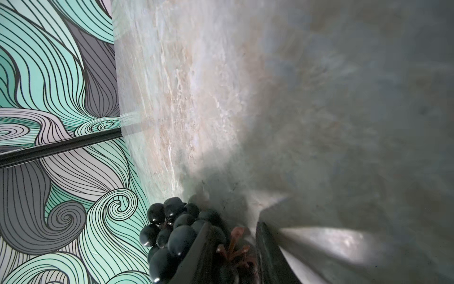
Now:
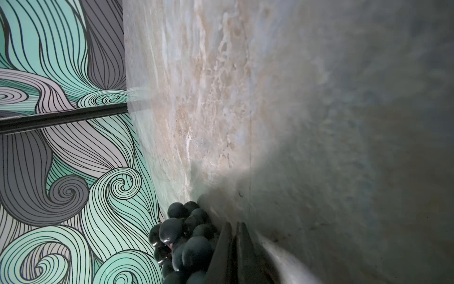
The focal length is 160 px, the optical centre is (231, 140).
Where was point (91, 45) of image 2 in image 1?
[88, 81]
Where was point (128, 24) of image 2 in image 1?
[120, 64]
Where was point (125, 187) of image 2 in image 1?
[122, 208]
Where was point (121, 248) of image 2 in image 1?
[120, 270]
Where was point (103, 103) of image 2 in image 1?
[98, 130]
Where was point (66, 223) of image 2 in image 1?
[64, 249]
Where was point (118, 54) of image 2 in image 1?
[111, 86]
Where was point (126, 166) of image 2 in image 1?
[122, 187]
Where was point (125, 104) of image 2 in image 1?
[119, 129]
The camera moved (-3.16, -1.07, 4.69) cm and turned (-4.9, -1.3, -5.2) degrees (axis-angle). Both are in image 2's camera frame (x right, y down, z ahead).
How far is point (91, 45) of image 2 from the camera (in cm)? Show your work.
In image 1: (88, 81)
Lens distortion: small, but non-square pixels can throw off triangulation
Depth ≈ 32.1 cm
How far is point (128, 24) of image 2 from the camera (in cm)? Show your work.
In image 1: (120, 64)
Lens distortion: small, but non-square pixels can throw off triangulation
Depth ≈ 24.5 cm
